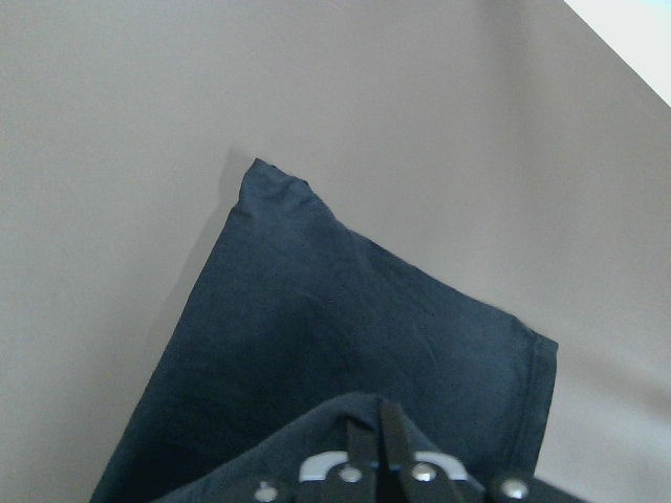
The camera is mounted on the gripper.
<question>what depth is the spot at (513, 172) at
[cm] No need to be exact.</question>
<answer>Its depth is about 49 cm.</answer>
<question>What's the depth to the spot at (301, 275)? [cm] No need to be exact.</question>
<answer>It's roughly 35 cm from the lens.</answer>
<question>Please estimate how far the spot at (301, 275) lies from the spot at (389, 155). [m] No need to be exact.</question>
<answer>Around 0.14 m, point to point.</answer>
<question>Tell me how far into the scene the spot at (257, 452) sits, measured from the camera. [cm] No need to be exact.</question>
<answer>Its depth is about 16 cm.</answer>
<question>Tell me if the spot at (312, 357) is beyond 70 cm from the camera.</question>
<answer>no</answer>
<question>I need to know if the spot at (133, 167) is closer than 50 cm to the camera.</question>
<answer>yes</answer>
